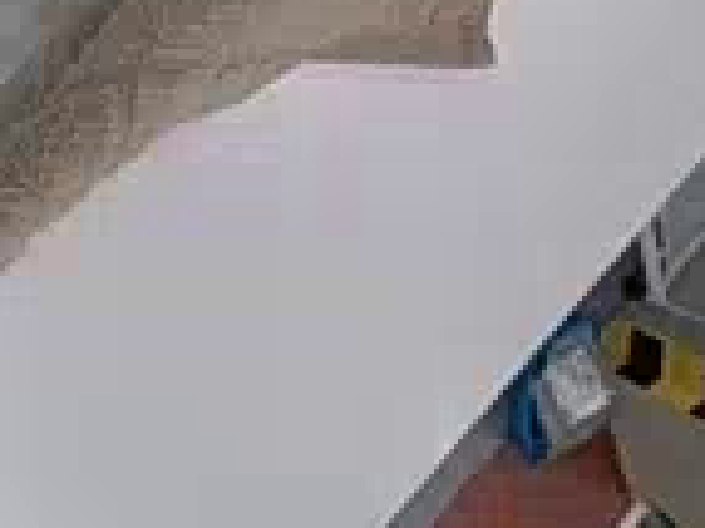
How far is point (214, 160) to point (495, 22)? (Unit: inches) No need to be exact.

6 inches

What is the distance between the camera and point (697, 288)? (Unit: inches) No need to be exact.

96 inches

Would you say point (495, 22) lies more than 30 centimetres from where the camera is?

yep

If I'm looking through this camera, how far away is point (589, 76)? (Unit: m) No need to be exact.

0.51 metres

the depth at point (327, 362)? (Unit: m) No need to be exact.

0.45 metres

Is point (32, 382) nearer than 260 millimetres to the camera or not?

nope

